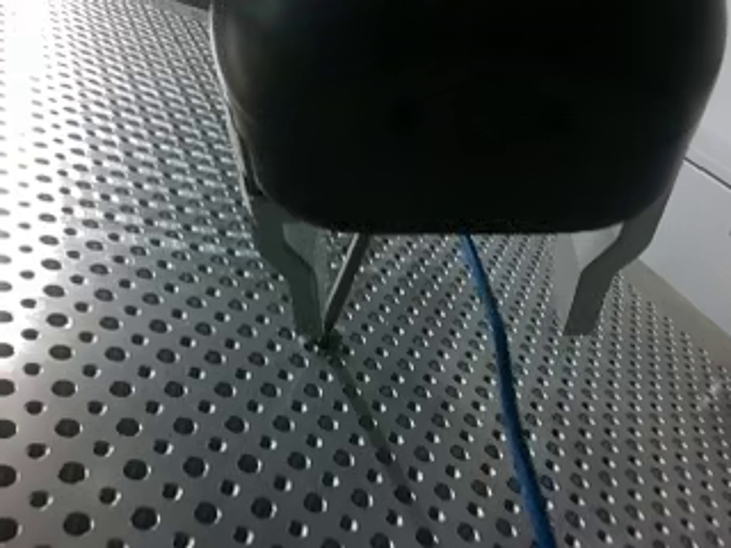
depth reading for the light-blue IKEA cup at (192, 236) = not visible
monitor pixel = monitor not visible
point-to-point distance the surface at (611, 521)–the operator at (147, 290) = not in view
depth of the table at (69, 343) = 10.9 inches
